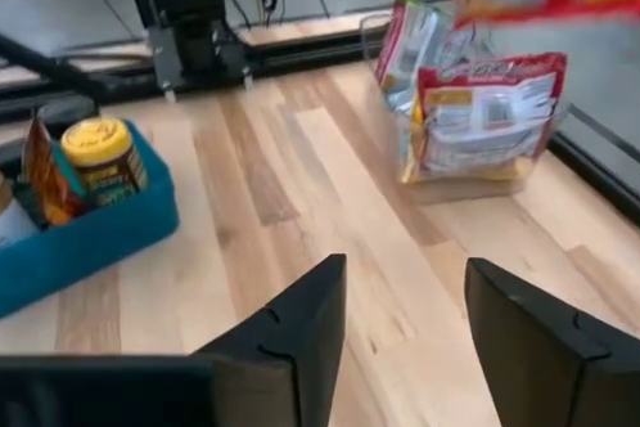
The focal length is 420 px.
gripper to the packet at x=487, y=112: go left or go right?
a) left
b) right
b
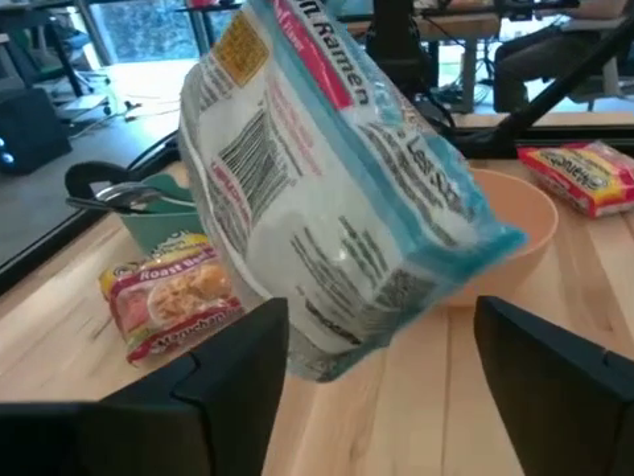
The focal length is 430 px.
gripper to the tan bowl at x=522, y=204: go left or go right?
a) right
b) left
a
